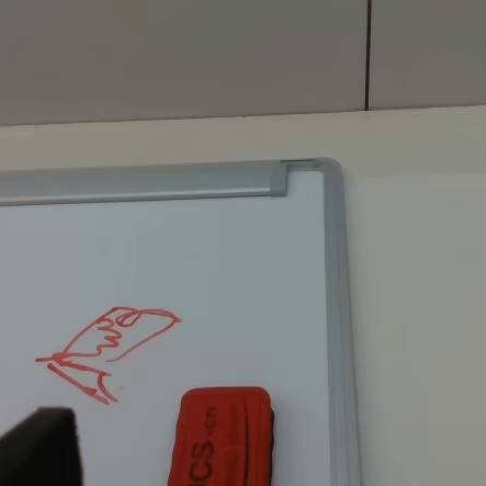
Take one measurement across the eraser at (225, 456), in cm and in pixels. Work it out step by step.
True span: about 5.8 cm
Edges: (172, 455), (272, 458)
Span in pixels = sqrt((272 - 172)^2 + (458 - 455)^2) = 100 px
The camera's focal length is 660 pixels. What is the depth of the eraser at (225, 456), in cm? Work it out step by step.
Distance = focal length * true span / span in pixels = 660 * 5.8 / 100 = 38.3 cm
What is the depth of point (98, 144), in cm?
69.4
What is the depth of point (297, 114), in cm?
71.1
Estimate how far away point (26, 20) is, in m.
0.649
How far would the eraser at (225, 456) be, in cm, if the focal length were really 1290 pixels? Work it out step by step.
Distance = focal length * true span / span in pixels = 1290 * 5.8 / 100 = 74.8 cm
